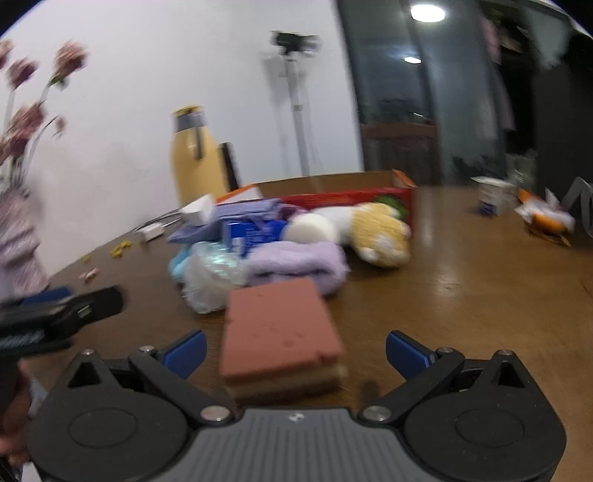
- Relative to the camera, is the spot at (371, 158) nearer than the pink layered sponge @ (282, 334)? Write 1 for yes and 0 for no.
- 0
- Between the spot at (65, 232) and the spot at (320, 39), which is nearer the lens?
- the spot at (65, 232)
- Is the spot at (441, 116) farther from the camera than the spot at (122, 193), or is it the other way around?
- the spot at (441, 116)
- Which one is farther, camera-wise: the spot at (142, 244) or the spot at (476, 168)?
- the spot at (476, 168)
